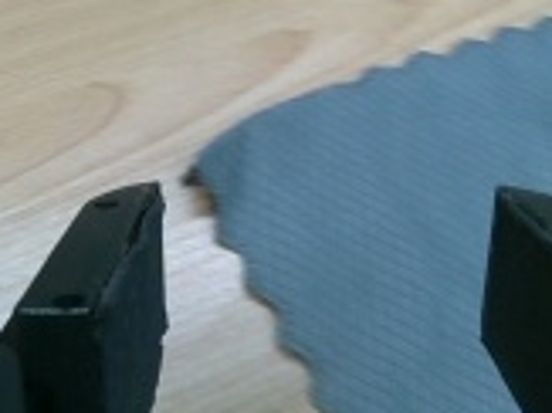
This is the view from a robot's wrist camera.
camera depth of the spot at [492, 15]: 20 cm.
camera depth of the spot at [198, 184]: 16 cm.
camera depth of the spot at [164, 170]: 16 cm.
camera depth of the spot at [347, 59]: 19 cm.
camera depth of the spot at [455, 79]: 19 cm.
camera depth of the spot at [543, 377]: 9 cm.
